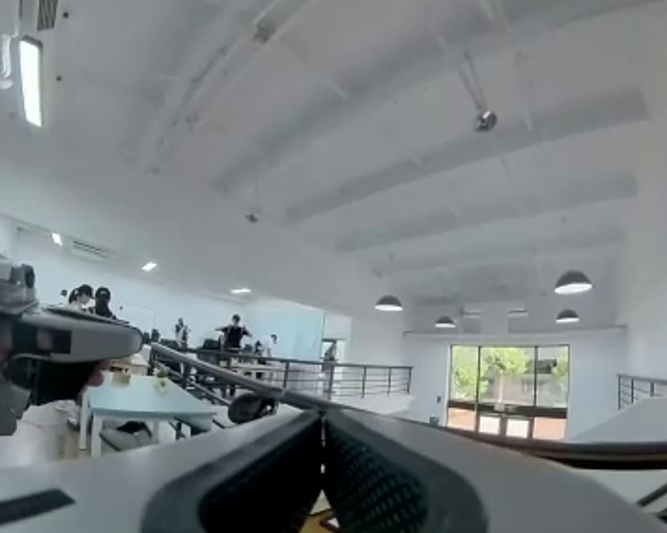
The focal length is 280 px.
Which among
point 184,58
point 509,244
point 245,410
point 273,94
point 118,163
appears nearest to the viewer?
point 245,410

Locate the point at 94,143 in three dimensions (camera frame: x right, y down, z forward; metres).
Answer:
(-3.272, -1.709, 3.018)

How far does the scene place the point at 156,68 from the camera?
207.9cm

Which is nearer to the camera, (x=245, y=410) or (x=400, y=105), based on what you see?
(x=245, y=410)

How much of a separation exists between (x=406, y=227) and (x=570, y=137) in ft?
9.949

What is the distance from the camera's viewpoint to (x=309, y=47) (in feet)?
6.773

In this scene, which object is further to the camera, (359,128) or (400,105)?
(359,128)

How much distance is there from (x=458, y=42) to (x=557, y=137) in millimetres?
1585

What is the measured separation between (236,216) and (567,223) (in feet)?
18.467

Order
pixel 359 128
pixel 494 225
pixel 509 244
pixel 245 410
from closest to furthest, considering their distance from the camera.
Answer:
1. pixel 245 410
2. pixel 359 128
3. pixel 494 225
4. pixel 509 244

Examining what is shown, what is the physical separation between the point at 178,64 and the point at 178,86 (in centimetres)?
20.7

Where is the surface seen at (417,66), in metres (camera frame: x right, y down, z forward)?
(0.731, -1.730, 2.114)

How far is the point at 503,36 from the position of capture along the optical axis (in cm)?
162.2

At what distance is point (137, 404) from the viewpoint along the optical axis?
1.427 meters

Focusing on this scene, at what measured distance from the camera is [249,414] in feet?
3.550

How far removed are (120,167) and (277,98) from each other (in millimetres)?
2832

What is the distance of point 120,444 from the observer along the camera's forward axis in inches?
35.26

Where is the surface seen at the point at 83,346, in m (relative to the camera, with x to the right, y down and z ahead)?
(-0.203, 0.065, 0.180)

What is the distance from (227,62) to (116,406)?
2609mm

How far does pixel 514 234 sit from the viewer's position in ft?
15.050

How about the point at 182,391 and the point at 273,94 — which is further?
the point at 273,94

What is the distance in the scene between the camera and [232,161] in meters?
3.685

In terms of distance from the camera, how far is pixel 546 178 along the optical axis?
3.241 metres
